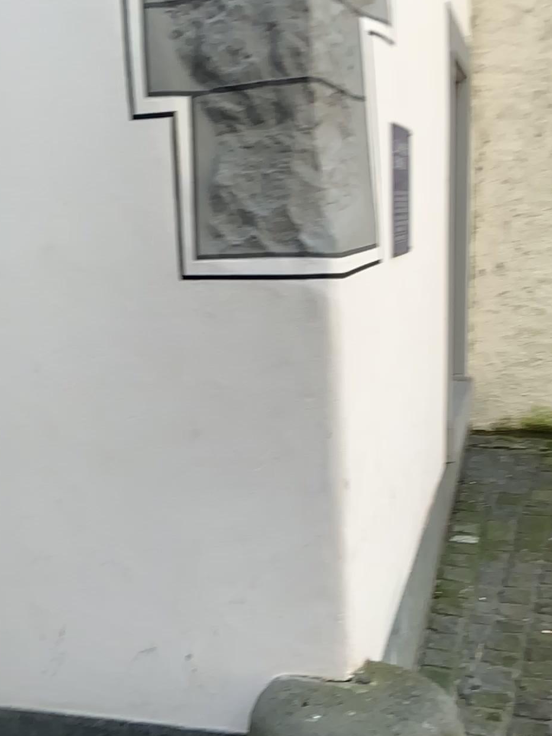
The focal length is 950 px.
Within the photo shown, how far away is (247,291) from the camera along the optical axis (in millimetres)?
1649

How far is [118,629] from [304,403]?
2.04 ft

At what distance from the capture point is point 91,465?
1.82 meters

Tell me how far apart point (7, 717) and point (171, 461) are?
2.46 ft

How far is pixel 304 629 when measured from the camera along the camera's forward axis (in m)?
1.70

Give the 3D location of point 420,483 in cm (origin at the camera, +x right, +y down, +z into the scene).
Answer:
(36, 29, 240)

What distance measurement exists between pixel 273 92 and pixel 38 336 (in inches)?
25.4

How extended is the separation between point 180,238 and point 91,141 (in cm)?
24

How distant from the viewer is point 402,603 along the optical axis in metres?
2.67

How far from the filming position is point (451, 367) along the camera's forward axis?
3.92m

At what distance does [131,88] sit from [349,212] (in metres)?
0.44

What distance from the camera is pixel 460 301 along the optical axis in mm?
4136

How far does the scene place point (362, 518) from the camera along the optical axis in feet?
5.82

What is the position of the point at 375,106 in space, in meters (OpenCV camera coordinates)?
(0.20, -0.52, 1.94)

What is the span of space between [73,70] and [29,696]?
50.0 inches

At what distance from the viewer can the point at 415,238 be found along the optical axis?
2337 millimetres

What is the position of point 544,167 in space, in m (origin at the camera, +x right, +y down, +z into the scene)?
(1.23, -0.92, 4.47)

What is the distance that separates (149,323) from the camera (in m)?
1.73
